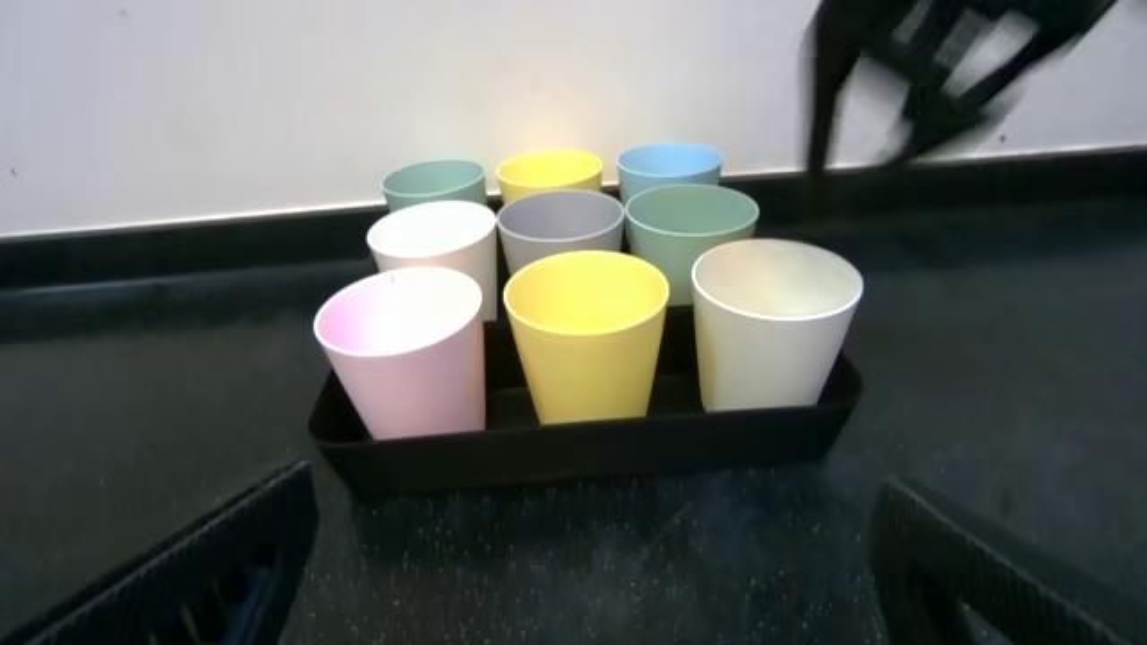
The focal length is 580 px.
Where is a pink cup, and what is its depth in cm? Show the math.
Location: (400, 321)
Endpoints: (396, 270), (403, 436)
Size in pixels = √((403 − 396)² + (436 − 270)²) = 166 px
Physical size ≈ 8.4 cm
Distance from the camera = focal length × physical size / size in pixels = 580 × 8.4 / 166 = 29.3 cm
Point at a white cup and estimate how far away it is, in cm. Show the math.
Location: (778, 289)
Endpoints: (775, 241), (785, 405)
Size in pixels = √((785 − 775)² + (405 − 241)²) = 164 px
Physical size ≈ 8.2 cm
Distance from the camera = focal length × physical size / size in pixels = 580 × 8.2 / 164 = 29.0 cm
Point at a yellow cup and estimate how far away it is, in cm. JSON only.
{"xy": [586, 296], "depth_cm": 31.1}
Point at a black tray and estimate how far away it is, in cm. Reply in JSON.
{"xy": [678, 439], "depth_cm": 27.4}
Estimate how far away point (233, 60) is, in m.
0.422
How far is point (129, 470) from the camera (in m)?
0.315
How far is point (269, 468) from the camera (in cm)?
31.1
